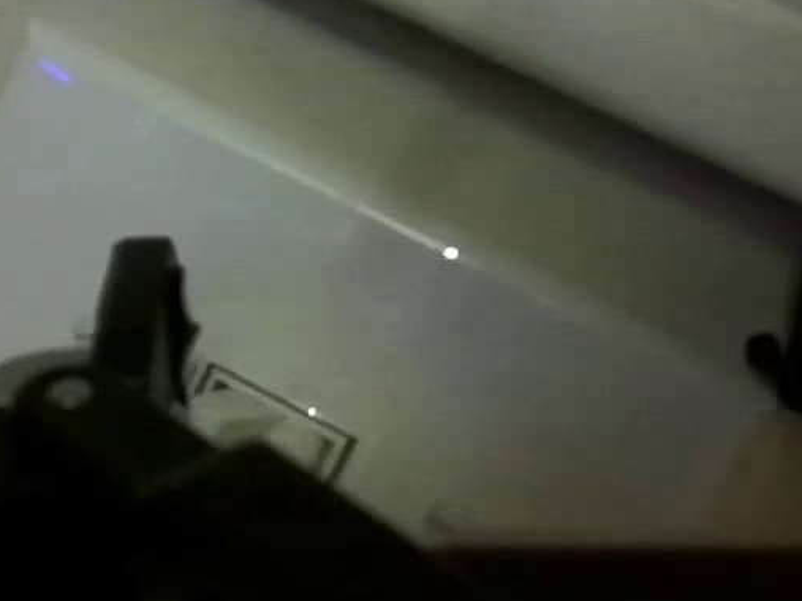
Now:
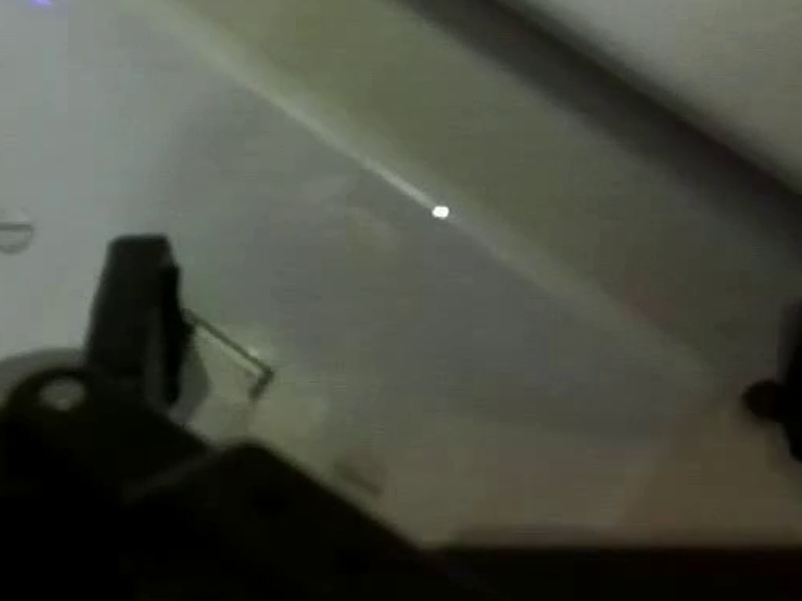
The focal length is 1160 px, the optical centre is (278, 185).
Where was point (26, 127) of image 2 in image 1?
[91, 234]
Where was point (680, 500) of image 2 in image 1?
[736, 504]
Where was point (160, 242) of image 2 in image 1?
on the gripper
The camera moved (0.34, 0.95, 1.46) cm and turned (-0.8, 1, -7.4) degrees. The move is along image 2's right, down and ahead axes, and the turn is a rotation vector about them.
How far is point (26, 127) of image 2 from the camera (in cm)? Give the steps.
In image 1: (91, 234)
Lens distortion: small
With the camera's turn undone = (91, 234) rotated by (0.8, -1, 7.4) degrees = (67, 192)
Shift in y = 192 − 127 = 65 px
Pixels from centre = 192 − 185 = 7 px
Depth = (focal length × move down − pixels from centre × move ahead) / shift = (1160 × 0.95 − 7 × 1.46) / 65 = (1102 − 10.22) / 65 = 1091.78 / 65 = 16.8 cm
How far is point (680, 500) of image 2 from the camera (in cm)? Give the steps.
In image 1: (736, 504)
Lens distortion: small
With the camera's turn undone = (736, 504) rotated by (0.8, -1, 7.4) degrees = (668, 539)
Shift in y = 539 − 500 = 39 px
Pixels from centre = 539 − 185 = 354 px
Depth = (focal length × move down − pixels from centre × move ahead) / shift = (1160 × 0.95 − 354 × 1.46) / 39 = (1102 − 516.84) / 39 = 585.16 / 39 = 15.0 cm
